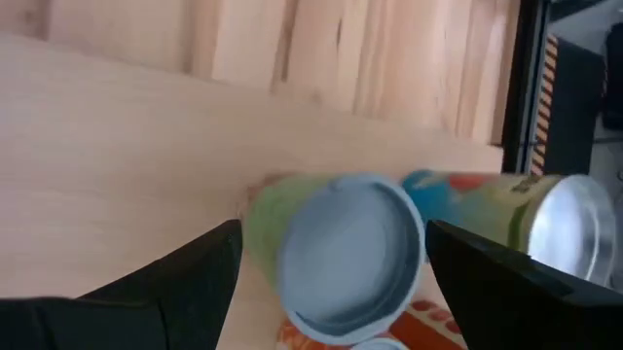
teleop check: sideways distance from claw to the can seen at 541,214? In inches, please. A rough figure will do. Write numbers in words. right by four inches
